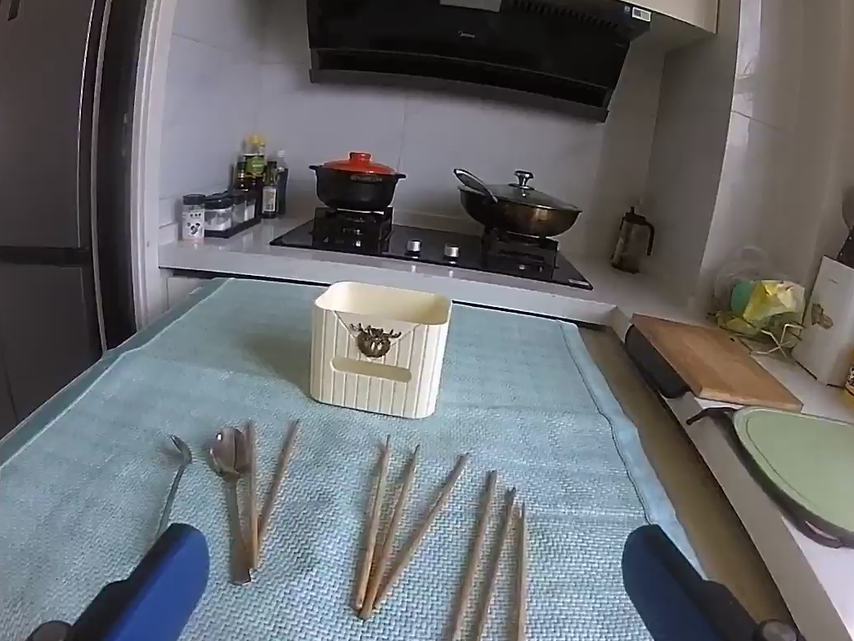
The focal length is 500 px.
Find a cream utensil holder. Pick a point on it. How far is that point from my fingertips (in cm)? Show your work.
Where the fingertips would meet: at (417, 516), depth ~ 12.9 cm
Cream utensil holder: at (378, 340), depth ~ 58.2 cm
Ahead = object depth - fingertip depth = 58.2 - 12.9 = 45.3 cm
Right of the fingertips ~ -4.2 cm
Down from the fingertips ~ -7.9 cm
Distance = sqrt(ahead**2 + right**2 + down**2) = sqrt(45.3**2 + (-4.2)**2 + (-7.9)**2) = 46.2 cm
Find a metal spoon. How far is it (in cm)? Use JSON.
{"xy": [227, 455], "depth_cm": 48.7}
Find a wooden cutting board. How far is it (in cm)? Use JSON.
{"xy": [714, 363], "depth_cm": 71.8}
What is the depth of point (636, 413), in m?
0.71
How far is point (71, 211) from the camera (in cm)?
94.4
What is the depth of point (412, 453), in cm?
55.5
